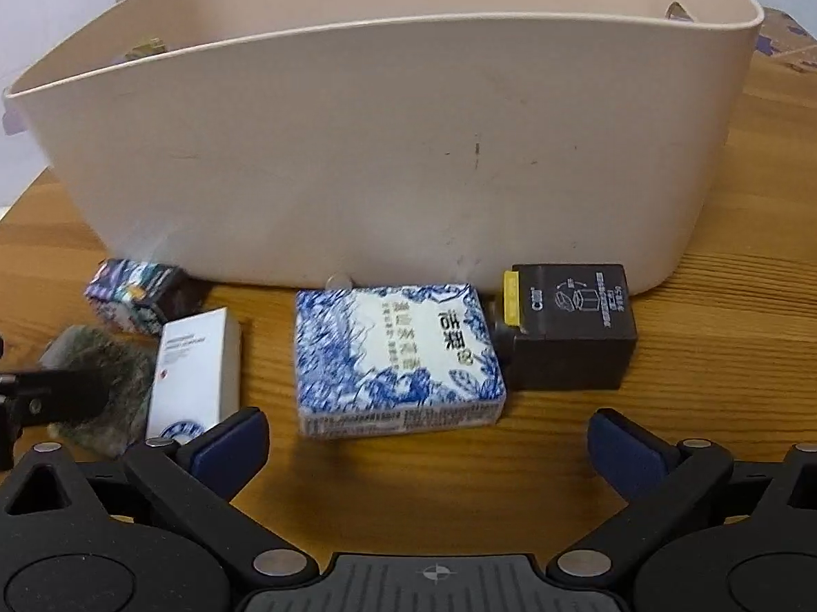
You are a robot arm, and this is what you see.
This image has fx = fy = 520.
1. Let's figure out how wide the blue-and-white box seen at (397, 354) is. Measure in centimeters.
6.4 centimeters.
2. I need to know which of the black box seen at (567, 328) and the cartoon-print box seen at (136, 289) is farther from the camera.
The cartoon-print box.
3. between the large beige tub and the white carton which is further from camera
The white carton.
